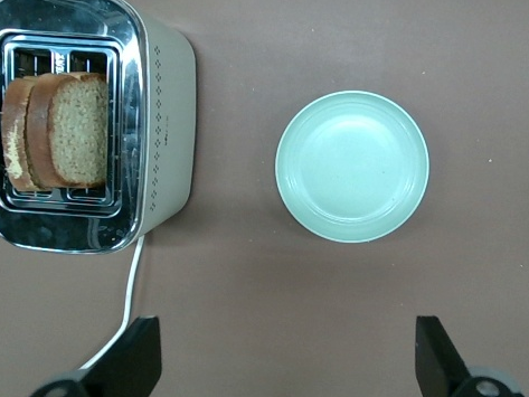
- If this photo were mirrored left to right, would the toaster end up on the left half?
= no
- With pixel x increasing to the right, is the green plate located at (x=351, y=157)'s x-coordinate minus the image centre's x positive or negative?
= positive
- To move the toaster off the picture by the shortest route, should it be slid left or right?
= left
